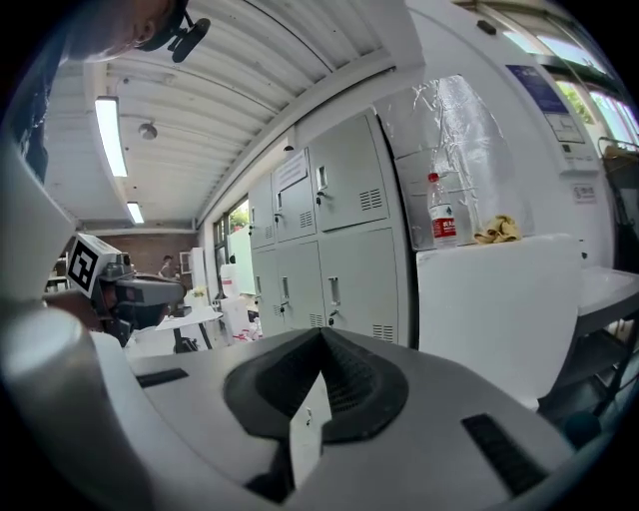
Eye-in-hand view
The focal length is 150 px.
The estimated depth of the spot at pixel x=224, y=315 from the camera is 1.91 m.
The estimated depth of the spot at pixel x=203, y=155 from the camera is 1.59 m.
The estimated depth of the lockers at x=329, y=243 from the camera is 0.57 m.
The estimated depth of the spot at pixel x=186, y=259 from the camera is 3.55 m.
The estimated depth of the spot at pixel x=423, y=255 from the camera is 0.34 m.
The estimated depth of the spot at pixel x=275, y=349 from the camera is 0.07 m.
